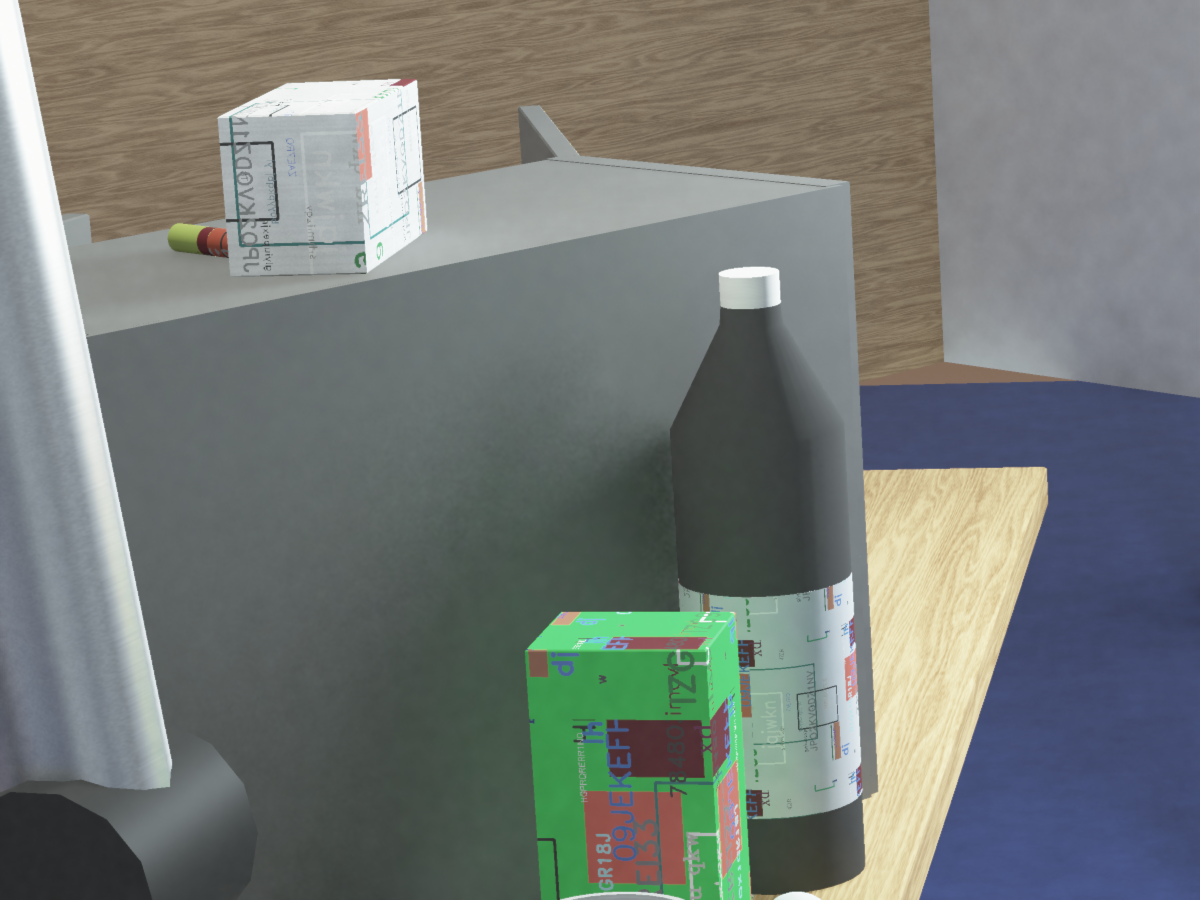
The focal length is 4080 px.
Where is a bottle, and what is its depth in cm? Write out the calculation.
Position in the image: (776, 581)
Opposite edges: (678, 585), (851, 576)
Span in the image = √((851 - 678)² + (585 - 576)²) = 173 px
Physical span ≈ 8.7 cm
Distance from the camera = focal length × physical span / span in the image = 4080 × 8.7 / 173 = 205.2 cm
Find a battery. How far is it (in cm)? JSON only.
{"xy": [198, 240], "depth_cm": 203.2}
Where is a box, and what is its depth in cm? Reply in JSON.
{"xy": [322, 178], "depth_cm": 194.7}
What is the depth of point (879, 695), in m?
2.408
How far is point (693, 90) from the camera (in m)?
6.202
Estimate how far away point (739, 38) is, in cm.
625.2
